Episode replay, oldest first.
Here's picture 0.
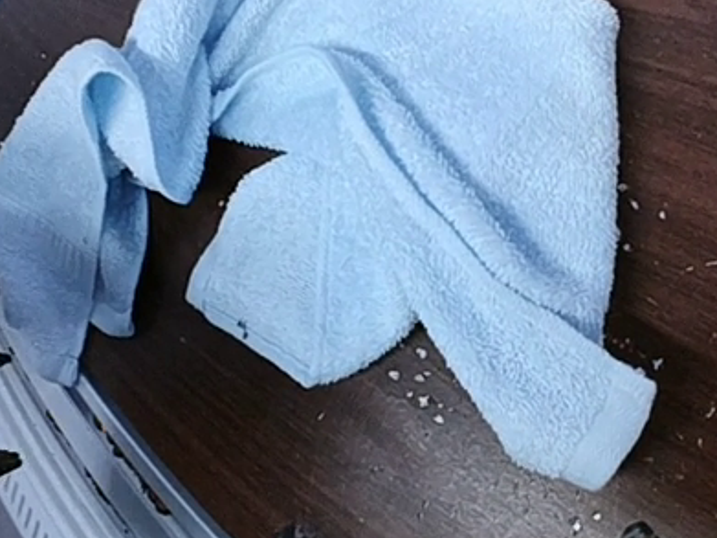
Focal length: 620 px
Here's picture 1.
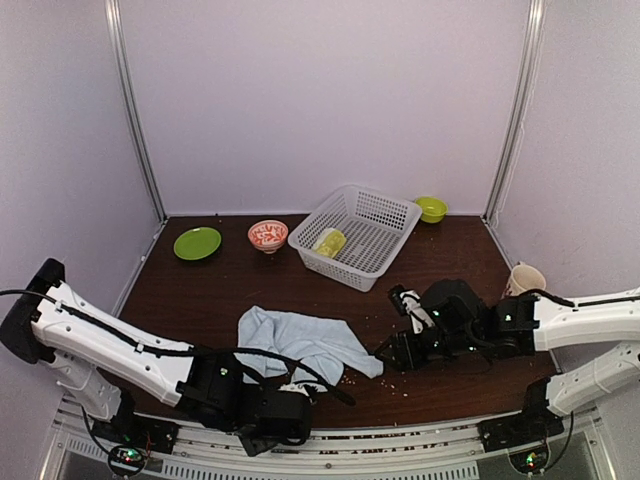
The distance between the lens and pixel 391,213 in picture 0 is 20 centimetres.
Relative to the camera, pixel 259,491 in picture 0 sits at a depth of 24 centimetres.
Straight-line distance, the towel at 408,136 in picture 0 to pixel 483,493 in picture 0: 12 centimetres.
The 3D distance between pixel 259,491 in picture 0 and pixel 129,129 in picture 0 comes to 16 centimetres.
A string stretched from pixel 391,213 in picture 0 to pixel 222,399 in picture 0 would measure 12 centimetres.
